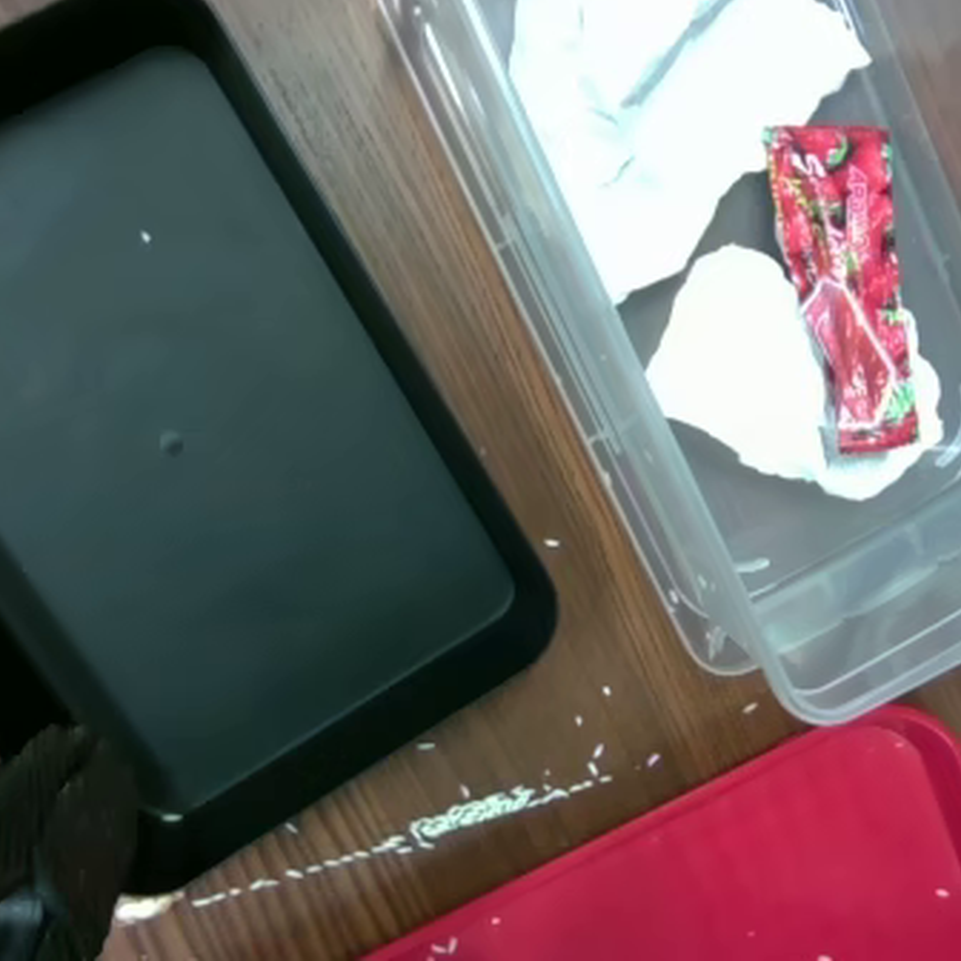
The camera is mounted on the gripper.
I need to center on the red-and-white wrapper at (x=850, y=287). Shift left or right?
Right

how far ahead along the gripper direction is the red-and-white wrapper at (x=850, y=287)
29.5 cm

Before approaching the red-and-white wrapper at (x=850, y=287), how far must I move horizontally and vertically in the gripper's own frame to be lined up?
Right by 11.2 cm, then down by 3.4 cm

